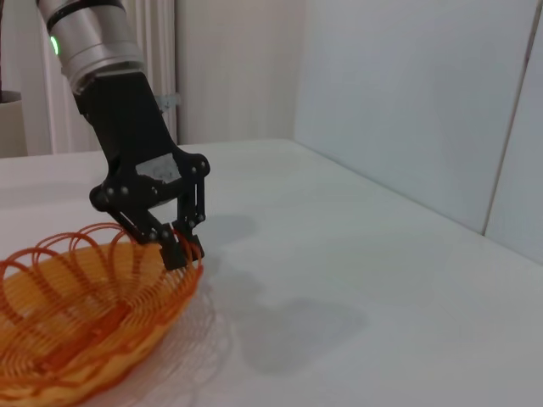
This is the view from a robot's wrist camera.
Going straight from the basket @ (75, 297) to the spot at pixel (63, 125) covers 156.8 cm.
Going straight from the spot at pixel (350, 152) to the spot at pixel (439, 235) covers 22.7 cm.
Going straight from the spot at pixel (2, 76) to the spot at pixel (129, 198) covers 183.2 cm.
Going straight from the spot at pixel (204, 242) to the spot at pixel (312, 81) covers 39.7 cm.
